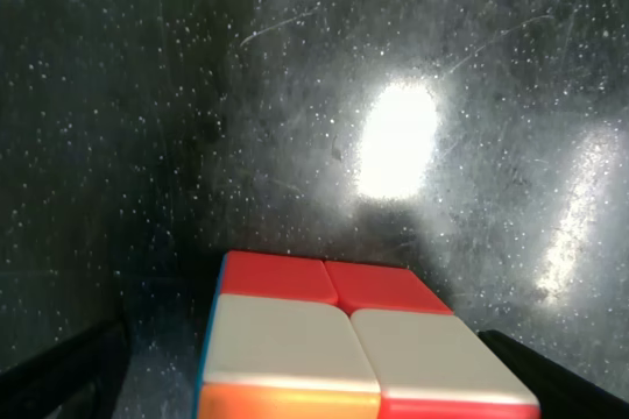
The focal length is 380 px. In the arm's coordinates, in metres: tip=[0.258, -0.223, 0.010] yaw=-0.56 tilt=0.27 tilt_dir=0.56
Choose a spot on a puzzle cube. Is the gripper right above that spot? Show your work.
Puzzle cube: at (334, 332)
Spot straight below the gripper: (302, 313)
Offset right in the image ≈ 0.002 m
Offset up in the image ≈ 0.018 m (measured in the arm's xy plane; from this camera angle, the point appears below the landing spot)
Image right, in the arm's axes = (cos(yaw), sin(yaw)) = (cos(-0.56), sin(-0.56)) = (0.847, -0.531)
Image up, in the arm's axes = (-sin(yaw), cos(yaw)) = (0.531, 0.847)
Move = offset right * image right + offset up * image up = 0.002 * (0.847, -0.531) + 0.018 * (0.531, 0.847) = (0.011, 0.014) m
Target = tip + move = (0.258, -0.223) + (0.011, 0.014) = (0.269, -0.209) m
Length of the move = sqrt(0.011^2 + 0.014^2) = 0.018 m
Lined up (within 0.02 m)? 0.018 < 0.02, so yes
